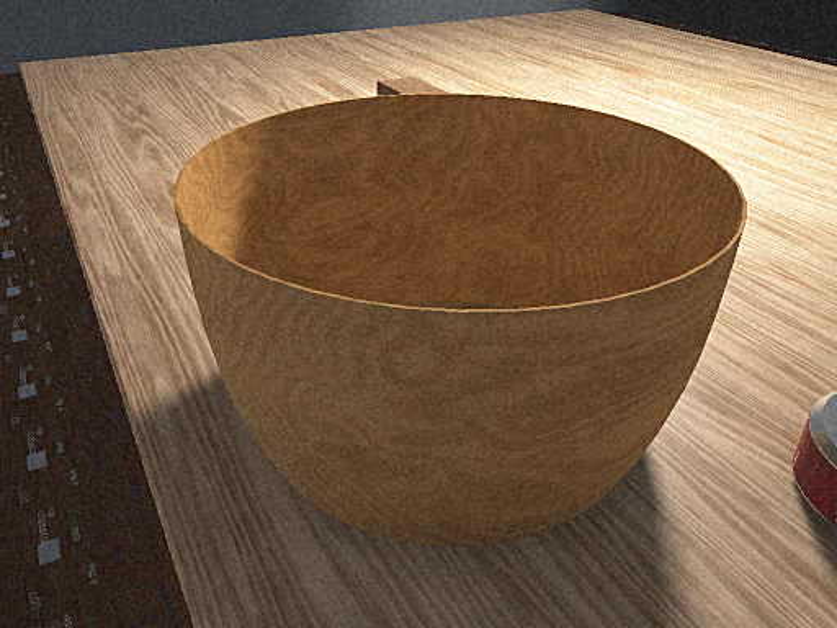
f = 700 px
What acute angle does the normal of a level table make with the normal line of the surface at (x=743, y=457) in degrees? About 0 degrees.
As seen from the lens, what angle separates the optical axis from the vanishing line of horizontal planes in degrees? About 33 degrees.
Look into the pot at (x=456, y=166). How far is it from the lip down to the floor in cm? About 12.9 cm.
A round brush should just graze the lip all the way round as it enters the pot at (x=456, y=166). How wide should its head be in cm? About 23.7 cm.
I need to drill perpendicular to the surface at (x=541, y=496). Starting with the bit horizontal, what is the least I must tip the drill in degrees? About 13 degrees.
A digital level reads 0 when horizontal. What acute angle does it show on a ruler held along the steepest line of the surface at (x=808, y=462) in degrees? About 90 degrees.
